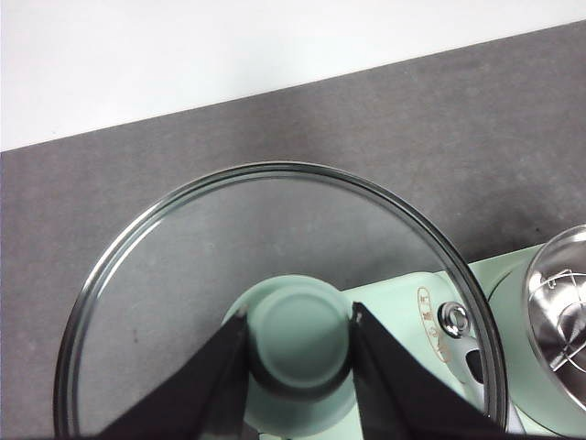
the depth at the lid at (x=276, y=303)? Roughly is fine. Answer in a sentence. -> The depth of the lid at (x=276, y=303) is 11 centimeters.
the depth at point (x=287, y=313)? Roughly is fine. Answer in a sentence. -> The depth of point (x=287, y=313) is 11 centimeters.
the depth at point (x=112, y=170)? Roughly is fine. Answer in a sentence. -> The depth of point (x=112, y=170) is 52 centimeters.
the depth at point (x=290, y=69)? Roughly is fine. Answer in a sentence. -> The depth of point (x=290, y=69) is 56 centimeters.
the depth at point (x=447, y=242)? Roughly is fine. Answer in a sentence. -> The depth of point (x=447, y=242) is 17 centimeters.
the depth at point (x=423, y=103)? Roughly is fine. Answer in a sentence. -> The depth of point (x=423, y=103) is 55 centimeters.
